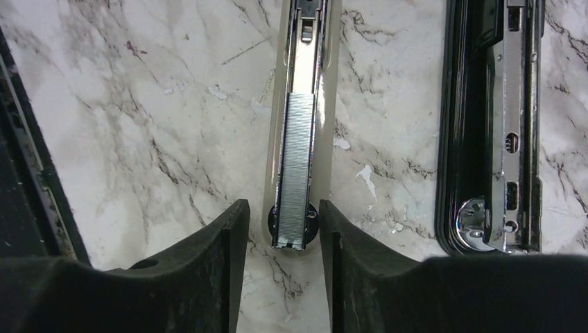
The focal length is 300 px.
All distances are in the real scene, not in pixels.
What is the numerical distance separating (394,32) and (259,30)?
2.96 inches

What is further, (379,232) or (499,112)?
(379,232)

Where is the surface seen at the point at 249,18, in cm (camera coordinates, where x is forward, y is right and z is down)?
(17.1, -2.7, -8.6)

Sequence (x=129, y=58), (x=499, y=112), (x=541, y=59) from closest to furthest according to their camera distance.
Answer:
(x=499, y=112), (x=541, y=59), (x=129, y=58)

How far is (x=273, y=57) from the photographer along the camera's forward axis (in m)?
0.17

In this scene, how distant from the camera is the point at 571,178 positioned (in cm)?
15.7

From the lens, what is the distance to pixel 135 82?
178mm

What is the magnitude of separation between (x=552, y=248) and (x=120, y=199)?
0.24 metres

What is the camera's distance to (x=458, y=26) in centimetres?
15.2

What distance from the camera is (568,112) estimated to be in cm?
15.7

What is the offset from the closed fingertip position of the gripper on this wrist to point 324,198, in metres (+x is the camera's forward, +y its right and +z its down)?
(0.020, 0.022, -0.002)

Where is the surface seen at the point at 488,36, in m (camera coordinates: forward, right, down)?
(0.139, 0.090, -0.061)

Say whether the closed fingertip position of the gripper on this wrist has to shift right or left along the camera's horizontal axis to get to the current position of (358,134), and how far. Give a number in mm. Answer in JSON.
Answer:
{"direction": "right", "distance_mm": 40}

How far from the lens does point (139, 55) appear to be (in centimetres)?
17.8

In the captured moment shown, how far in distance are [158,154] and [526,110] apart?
0.627 feet

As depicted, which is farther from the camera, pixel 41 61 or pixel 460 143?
pixel 41 61

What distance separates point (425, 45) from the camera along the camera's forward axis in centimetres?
16.3

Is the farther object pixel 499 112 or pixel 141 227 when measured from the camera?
pixel 141 227

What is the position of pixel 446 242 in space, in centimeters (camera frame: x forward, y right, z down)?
(15.7, 8.0, 3.9)

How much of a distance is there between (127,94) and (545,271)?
7.97 inches

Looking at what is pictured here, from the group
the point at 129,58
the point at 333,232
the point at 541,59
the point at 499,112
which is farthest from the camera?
the point at 129,58

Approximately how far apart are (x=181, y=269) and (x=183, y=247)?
0.076ft

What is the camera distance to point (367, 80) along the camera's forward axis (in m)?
0.17

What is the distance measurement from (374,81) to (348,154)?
42 millimetres

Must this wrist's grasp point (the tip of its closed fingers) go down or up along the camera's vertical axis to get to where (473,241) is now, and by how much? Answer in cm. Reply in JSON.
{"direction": "down", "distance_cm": 1.9}

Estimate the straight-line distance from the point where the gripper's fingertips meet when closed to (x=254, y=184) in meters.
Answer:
0.03

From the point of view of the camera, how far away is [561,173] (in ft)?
0.52
